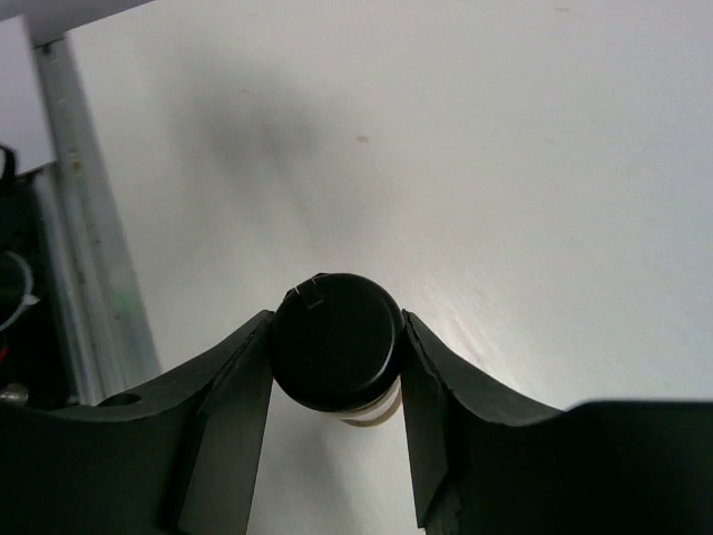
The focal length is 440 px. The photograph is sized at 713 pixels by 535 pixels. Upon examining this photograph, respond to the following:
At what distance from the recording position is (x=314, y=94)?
385mm

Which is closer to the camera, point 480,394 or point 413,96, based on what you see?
point 480,394

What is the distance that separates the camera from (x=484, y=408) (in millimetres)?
71

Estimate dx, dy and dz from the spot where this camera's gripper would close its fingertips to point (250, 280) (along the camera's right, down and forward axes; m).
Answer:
(-0.073, -0.012, 0.175)

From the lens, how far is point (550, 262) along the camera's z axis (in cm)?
31.7

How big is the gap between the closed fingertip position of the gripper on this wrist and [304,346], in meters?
0.027

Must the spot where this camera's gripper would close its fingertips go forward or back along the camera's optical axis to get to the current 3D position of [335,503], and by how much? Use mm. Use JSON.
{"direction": "forward", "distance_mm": 119}

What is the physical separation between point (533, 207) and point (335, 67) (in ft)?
0.708

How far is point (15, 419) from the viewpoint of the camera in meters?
0.040

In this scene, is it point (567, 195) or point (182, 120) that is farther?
point (182, 120)

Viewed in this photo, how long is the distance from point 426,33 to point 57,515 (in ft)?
1.468

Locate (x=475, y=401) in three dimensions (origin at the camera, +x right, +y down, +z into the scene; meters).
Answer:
(0.021, 0.022, 0.076)

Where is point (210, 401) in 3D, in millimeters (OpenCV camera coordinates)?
(-27, 24, 81)

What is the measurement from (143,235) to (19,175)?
12.8cm

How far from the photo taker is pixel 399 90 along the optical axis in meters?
0.381

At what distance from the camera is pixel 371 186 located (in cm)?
34.8

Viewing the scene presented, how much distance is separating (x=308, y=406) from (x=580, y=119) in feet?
1.158

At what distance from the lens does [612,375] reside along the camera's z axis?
287 mm

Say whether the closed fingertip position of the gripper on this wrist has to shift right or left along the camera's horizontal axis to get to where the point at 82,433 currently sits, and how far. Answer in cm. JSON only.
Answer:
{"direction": "left", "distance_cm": 2.2}

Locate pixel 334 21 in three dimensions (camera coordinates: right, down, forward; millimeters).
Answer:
(-21, -243, 417)

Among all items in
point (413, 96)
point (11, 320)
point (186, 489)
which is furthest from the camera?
point (413, 96)

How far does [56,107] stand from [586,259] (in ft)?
1.605

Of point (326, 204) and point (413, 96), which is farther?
point (413, 96)

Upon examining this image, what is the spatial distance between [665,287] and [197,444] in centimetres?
33.8

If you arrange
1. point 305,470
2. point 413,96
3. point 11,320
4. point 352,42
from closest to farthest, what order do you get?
point 305,470, point 11,320, point 413,96, point 352,42

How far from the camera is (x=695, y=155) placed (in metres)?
0.343

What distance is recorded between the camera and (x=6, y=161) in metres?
0.333
